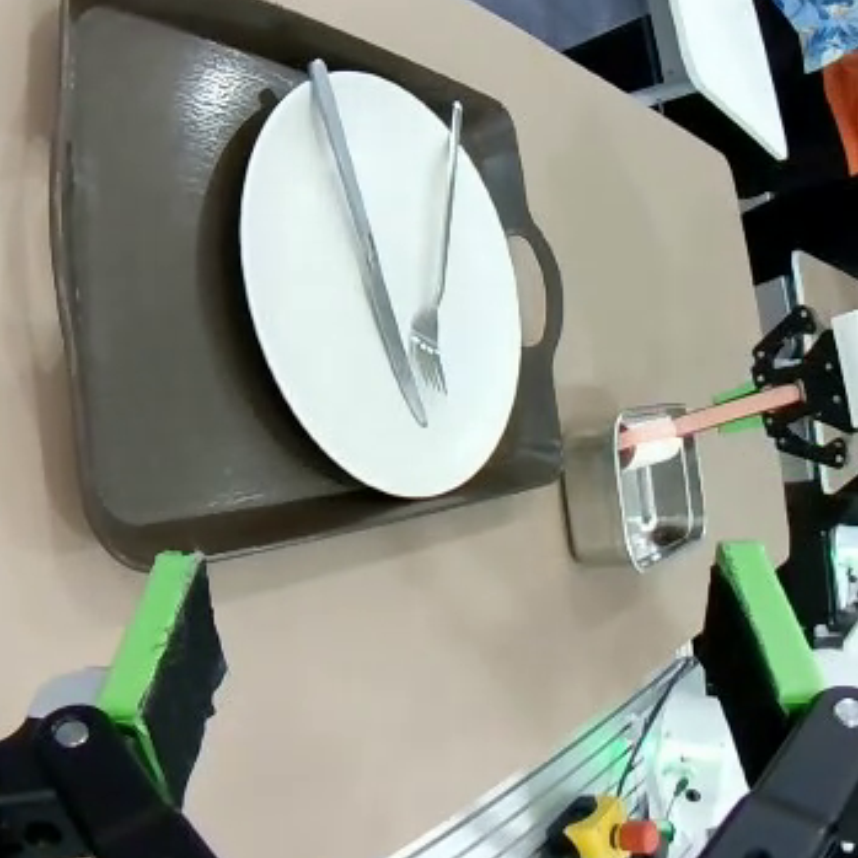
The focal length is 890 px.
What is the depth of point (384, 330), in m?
0.516
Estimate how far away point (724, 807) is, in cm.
101.8
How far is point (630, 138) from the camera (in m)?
0.934
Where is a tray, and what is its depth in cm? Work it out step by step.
Location: (180, 62)
Edge pixels: (273, 6), (339, 531)
Size in pixels = √((339 − 273)² + (531 − 6)²) = 529 px
Physical size ≈ 28.1 cm
Distance = focal length × physical size / size in pixels = 890 × 28.1 / 529 = 47.3 cm
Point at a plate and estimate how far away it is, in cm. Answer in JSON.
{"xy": [315, 333], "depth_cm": 46.7}
